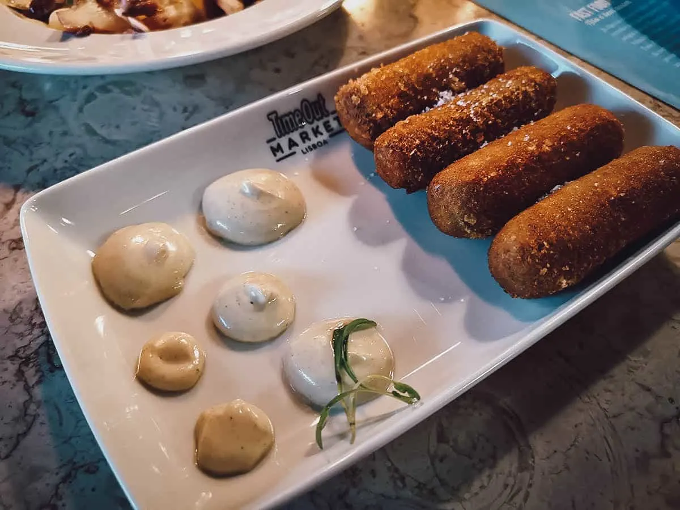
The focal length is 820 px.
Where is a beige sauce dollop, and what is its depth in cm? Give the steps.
Pixel: (322, 366)
Edges: (283, 368), (392, 355)
Size in the image = sqrt((392 - 283)^2 + (368 - 355)^2) = 110 px
True size ≈ 3.5 cm
Depth = focal length * true size / size in the image = 820 * 3.5 / 110 = 26.1 cm
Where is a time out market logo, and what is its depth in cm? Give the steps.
Pixel: (302, 128)
Edges: (268, 145), (336, 113)
Size in the image = sqrt((336 - 268)^2 + (145 - 113)^2) = 75 px
True size ≈ 3.0 cm
Depth = focal length * true size / size in the image = 820 * 3.0 / 75 = 32.8 cm
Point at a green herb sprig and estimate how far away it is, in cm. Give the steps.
Pixel: (358, 385)
Edges: (351, 442), (360, 319)
Size in the image = sqrt((360 - 351)^2 + (442 - 319)^2) = 123 px
True size ≈ 3.8 cm
Depth = focal length * true size / size in the image = 820 * 3.8 / 123 = 25.3 cm
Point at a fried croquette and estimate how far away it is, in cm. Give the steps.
Pixel: (522, 170)
Edges: (431, 217), (617, 119)
Size in the image = sqrt((617 - 431)^2 + (217 - 119)^2) = 210 px
True size ≈ 7.7 cm
Depth = focal length * true size / size in the image = 820 * 7.7 / 210 = 30.1 cm
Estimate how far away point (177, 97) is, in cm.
36.6
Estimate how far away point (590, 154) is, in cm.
30.8
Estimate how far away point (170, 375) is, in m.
0.258
